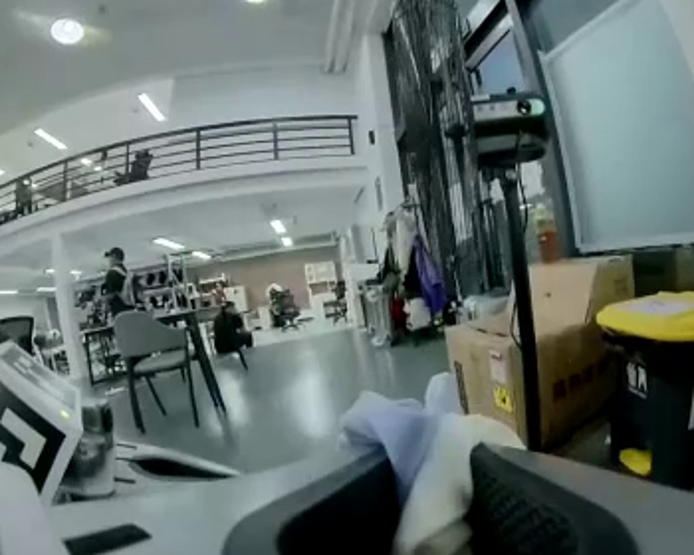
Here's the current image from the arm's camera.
What depth would a depth sensor at the camera report for the point at [472, 82] (feet)? 7 ft.
which one closer to camera, the point at [433, 58] or the point at [357, 90]? The point at [433, 58].
Tell me the distance from the camera to the point at [625, 298]. (in feet) 3 ft.
Quick sanity check: the point at [621, 68] more than 2.2 ft out from the camera? Yes or no? Yes.
Give me the depth of the point at [591, 100]. (in feet) 4 ft.
